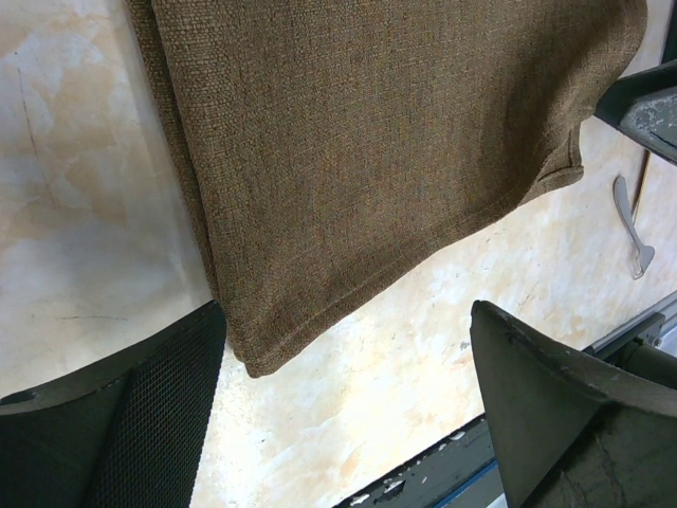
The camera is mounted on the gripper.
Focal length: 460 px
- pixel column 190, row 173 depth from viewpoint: 6 inches
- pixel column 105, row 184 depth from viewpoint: 5 inches
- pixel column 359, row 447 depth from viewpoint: 10 inches
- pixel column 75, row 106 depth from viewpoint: 5 inches
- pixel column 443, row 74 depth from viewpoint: 8 inches
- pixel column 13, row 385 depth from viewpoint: 5 inches
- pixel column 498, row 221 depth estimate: 10 inches
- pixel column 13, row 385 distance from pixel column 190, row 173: 3 inches
